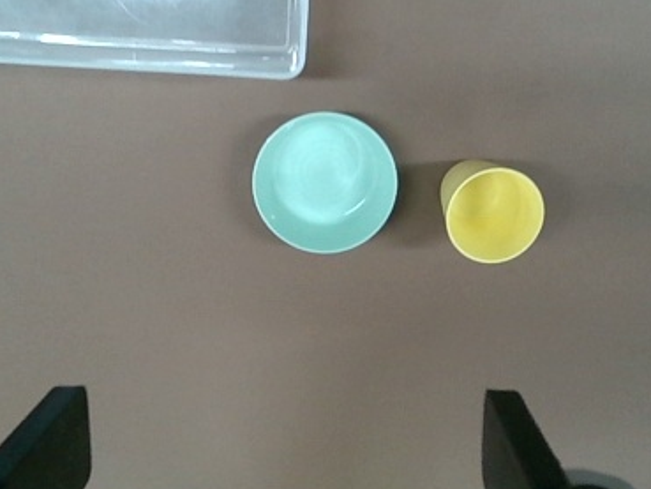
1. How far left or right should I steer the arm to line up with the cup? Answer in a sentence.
The horizontal offset in the image from the tool tip to the cup is 145 mm to the right.
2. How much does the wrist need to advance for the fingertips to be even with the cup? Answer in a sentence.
In the gripper's forward direction, the gap from the tips to the cup measures 399 mm.
